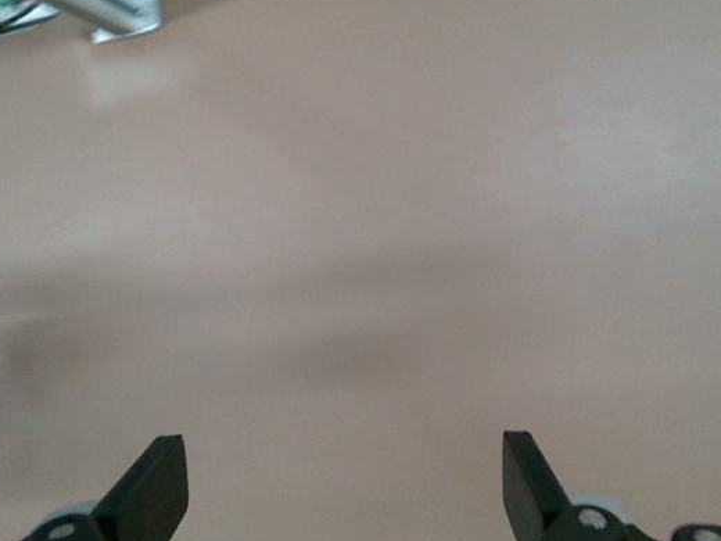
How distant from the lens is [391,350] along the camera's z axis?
561mm

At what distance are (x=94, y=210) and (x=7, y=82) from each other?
196mm

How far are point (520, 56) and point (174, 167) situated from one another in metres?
0.389

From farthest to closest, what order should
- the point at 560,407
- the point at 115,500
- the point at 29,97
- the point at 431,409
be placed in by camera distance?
the point at 29,97
the point at 431,409
the point at 560,407
the point at 115,500

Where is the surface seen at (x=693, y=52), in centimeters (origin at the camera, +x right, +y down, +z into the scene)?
(29.9, -19.6, 45.9)

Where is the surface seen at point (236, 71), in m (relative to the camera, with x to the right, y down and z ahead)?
(-0.134, -0.216, 0.577)

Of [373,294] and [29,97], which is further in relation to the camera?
[29,97]

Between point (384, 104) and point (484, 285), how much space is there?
0.682 ft

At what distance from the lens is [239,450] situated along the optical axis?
0.618m

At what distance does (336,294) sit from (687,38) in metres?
0.411

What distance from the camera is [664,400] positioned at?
49.5 centimetres

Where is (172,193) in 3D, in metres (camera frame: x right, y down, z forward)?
(-0.212, -0.087, 0.610)

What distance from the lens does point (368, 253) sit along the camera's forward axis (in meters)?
0.558

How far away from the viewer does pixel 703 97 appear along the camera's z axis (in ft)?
1.511

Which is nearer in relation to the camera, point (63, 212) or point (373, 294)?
point (373, 294)

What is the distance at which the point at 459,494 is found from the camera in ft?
1.824

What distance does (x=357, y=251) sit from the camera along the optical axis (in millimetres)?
561

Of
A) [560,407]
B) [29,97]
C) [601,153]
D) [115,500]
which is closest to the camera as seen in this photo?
[115,500]

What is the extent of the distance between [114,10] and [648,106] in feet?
1.771

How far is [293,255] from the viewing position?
0.580 m

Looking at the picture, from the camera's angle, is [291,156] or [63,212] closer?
[291,156]

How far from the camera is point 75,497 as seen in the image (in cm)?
68.1

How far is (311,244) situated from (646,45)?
37.5 centimetres
